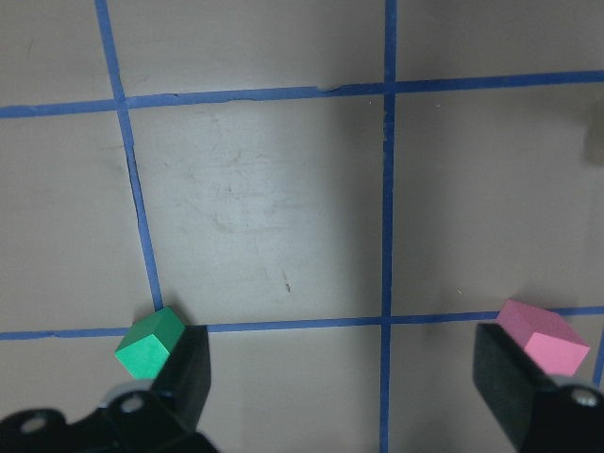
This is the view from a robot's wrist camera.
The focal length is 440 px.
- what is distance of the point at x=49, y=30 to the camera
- 36.7 centimetres
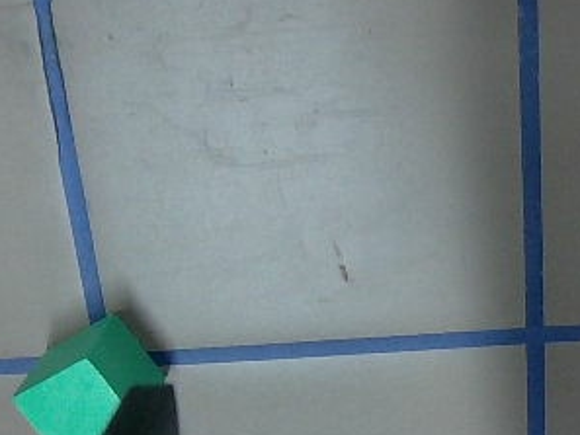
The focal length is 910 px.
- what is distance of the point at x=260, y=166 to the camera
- 47.2 centimetres
